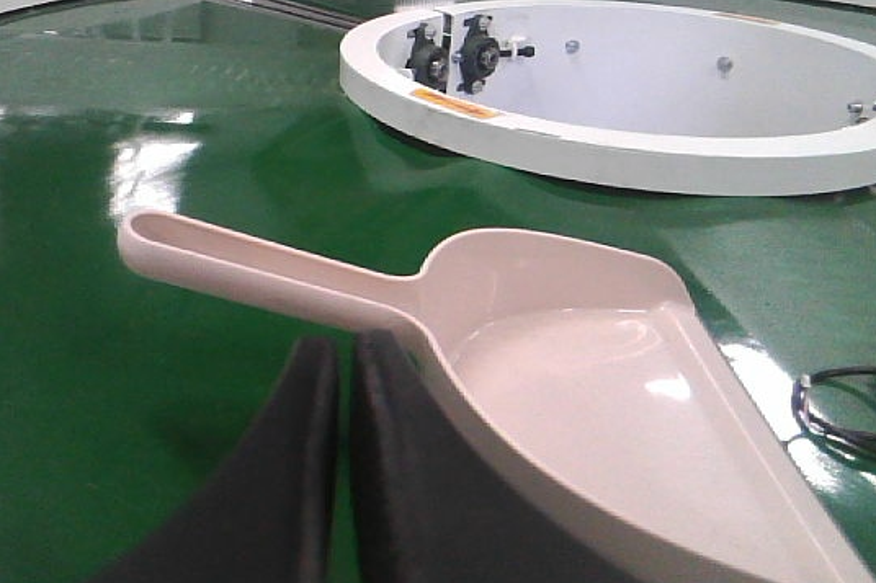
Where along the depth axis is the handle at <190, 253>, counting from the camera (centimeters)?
Somewhere near 31.2 cm.
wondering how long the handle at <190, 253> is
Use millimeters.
My estimate is 118 mm.
